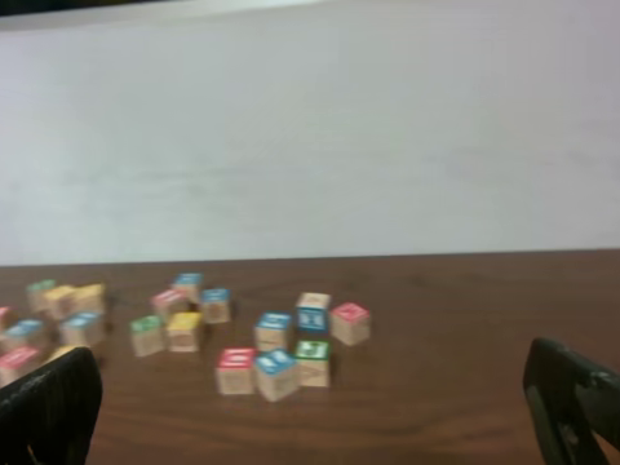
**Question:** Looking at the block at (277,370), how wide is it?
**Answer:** 0.036m

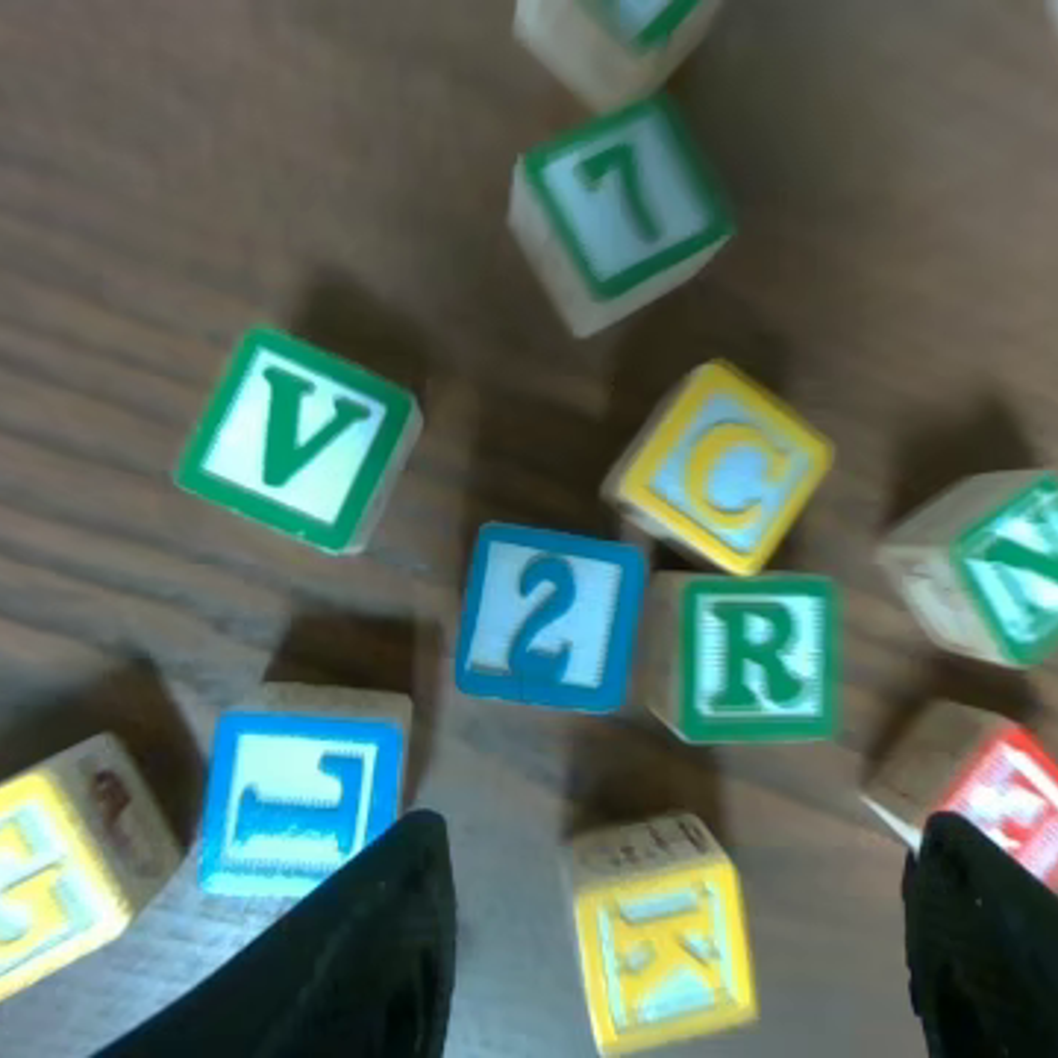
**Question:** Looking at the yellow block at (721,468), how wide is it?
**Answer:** 0.031m

